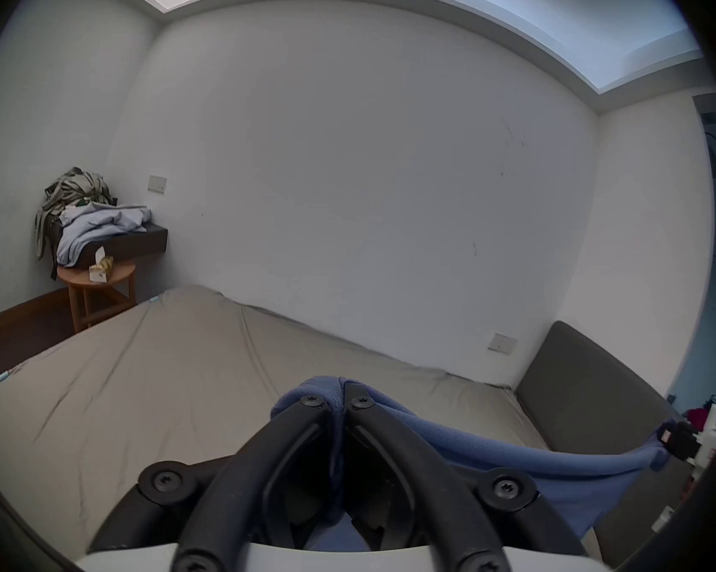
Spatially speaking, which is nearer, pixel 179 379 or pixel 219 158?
pixel 179 379

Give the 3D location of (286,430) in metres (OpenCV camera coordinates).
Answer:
(-0.023, 0.049, 0.069)

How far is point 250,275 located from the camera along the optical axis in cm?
114.8

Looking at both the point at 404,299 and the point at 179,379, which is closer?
the point at 179,379

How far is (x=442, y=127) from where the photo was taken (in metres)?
0.904

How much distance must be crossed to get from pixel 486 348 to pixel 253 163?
1521 millimetres

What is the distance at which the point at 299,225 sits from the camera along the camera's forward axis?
1067 millimetres

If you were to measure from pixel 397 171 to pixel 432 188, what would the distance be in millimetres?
171

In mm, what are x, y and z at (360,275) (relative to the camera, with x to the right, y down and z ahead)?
(11, -51, 1111)

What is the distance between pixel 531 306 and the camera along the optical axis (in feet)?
3.547

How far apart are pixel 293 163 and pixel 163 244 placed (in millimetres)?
921

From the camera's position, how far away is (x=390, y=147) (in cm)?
95.1

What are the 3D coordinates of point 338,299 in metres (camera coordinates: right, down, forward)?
(-0.092, 0.063, 1.148)

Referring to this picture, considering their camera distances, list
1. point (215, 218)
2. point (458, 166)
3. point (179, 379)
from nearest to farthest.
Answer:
point (179, 379), point (458, 166), point (215, 218)

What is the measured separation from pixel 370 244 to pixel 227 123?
3.255 ft

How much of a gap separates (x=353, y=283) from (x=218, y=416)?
0.788 m

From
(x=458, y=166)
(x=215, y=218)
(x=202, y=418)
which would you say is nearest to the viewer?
(x=202, y=418)

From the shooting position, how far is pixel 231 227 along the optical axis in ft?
3.568

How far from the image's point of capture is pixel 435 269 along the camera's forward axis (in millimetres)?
1079

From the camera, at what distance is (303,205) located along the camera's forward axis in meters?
1.042

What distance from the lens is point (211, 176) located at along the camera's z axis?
1020 mm

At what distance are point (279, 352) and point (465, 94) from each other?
1.463m

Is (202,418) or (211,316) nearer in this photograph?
(202,418)
